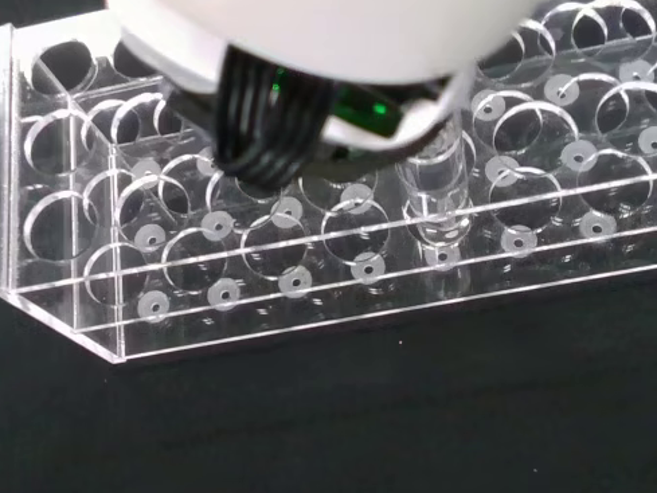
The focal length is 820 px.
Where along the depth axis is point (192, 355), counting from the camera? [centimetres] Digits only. 26.3
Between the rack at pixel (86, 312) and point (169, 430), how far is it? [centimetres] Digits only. 4.6
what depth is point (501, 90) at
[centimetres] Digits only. 24.8
